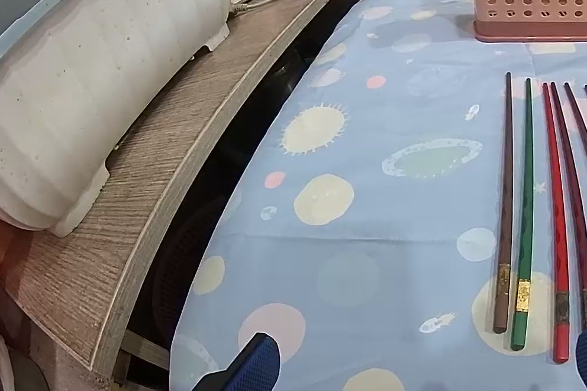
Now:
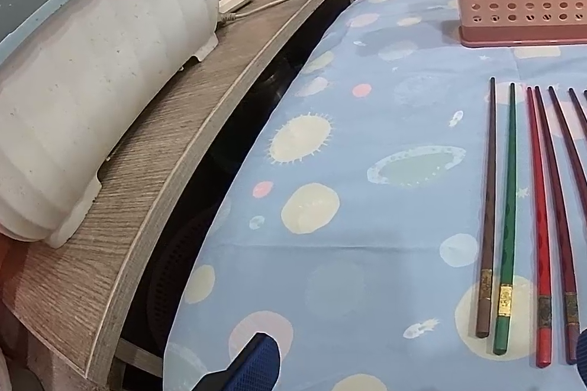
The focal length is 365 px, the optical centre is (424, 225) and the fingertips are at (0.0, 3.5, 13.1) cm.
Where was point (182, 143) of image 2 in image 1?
[193, 131]
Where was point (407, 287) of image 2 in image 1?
[421, 280]
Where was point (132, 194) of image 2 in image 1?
[140, 182]
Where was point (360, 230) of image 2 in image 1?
[375, 222]
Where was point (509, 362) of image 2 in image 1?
[526, 358]
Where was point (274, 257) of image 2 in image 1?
[286, 247]
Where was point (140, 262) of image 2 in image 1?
[149, 252]
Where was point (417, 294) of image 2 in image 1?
[431, 287]
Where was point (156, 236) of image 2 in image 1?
[166, 225]
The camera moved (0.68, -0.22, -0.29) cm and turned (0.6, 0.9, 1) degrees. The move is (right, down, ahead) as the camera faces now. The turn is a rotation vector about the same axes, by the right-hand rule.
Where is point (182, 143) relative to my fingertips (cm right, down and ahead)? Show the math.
Match in image 1: (193, 131)
Lens distortion: too large to triangulate
Estimated depth ~ 24.8 cm
Right of the camera ~ -20.1 cm
Down from the camera ~ -6.8 cm
From the fingertips = (right, down, depth) - fingertips = (-20.1, -6.8, 24.8) - (0.0, 3.5, 13.1) = (-20.1, -10.3, 11.7) cm
Would closing now pinch that exact spot? no
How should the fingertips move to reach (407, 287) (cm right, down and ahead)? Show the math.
Match in image 1: (421, 280)
Lens distortion: too large to triangulate
Estimated depth ~ 21.7 cm
Right of the camera = (x - centre x) * depth / focal length = (407 - 424) * 21.7 / 365 = -1.0 cm
Down from the camera = (y - centre y) * depth / focal length = (287 - 225) * 21.7 / 365 = 3.7 cm
From the fingertips = (right, down, depth) - fingertips = (-1.0, 3.7, 21.7) - (0.0, 3.5, 13.1) = (-1.0, 0.2, 8.6) cm
Would closing now pinch that exact spot? no
